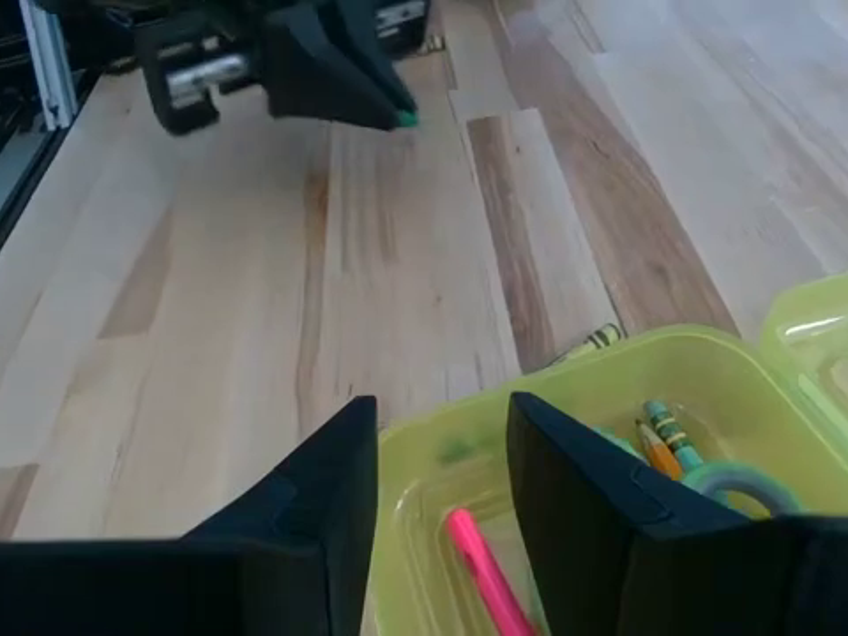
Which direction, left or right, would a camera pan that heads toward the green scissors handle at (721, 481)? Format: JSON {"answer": "right"}
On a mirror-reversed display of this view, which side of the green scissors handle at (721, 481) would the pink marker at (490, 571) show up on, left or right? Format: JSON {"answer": "right"}
